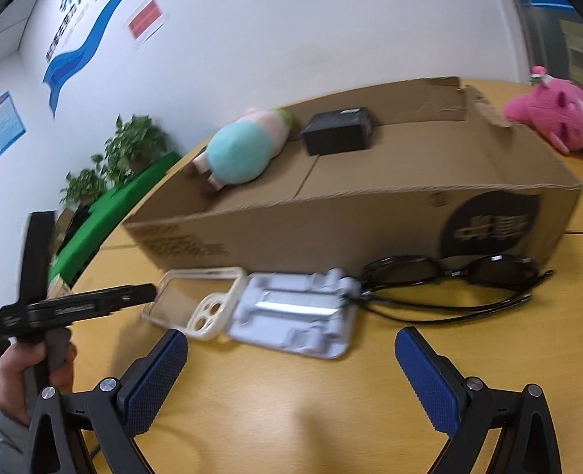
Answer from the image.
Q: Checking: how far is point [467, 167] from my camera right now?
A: 23.3 centimeters
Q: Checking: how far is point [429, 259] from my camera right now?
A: 14.2 centimeters
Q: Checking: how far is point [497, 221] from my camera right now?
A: 10.4 centimeters
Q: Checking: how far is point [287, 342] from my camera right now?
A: 16.3 centimeters
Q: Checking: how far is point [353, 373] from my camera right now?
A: 13.9 centimeters
